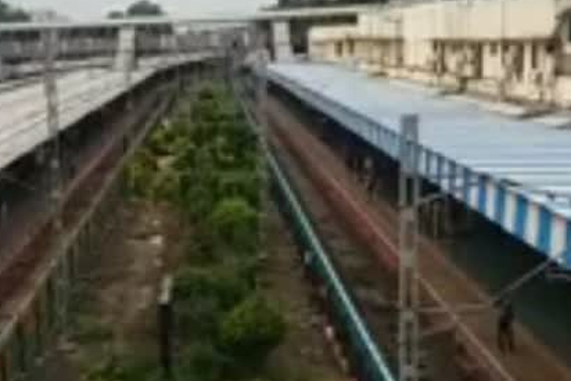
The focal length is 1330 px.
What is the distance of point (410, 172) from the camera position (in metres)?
10.1

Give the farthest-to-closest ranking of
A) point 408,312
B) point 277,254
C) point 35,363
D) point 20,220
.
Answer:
point 20,220, point 277,254, point 35,363, point 408,312

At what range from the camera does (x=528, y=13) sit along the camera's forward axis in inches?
1600

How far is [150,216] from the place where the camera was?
37852 millimetres

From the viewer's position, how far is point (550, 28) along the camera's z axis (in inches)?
1499

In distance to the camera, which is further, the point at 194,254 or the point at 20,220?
the point at 20,220

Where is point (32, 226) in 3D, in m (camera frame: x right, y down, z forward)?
(-6.79, 0.97, 35.29)

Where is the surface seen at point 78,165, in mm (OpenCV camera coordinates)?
(-7952, -959, 50590)

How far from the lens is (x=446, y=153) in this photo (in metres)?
24.6

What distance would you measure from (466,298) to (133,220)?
47.3 feet

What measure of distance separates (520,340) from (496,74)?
25807 mm

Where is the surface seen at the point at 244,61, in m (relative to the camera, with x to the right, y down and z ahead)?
(-2.45, -7.73, 79.59)

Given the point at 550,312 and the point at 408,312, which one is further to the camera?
the point at 550,312

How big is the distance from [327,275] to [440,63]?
1296 inches

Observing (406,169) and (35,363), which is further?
(35,363)

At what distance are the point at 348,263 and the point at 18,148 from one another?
385 inches

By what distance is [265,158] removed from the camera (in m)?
38.8

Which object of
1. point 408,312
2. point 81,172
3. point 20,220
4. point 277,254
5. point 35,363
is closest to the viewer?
point 408,312

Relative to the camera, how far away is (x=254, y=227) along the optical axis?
28776 mm

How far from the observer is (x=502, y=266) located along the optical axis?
27721mm

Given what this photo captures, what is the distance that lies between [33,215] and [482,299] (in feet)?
55.5

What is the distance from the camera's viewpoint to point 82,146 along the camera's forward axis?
57852 millimetres

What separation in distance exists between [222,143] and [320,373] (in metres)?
23.0
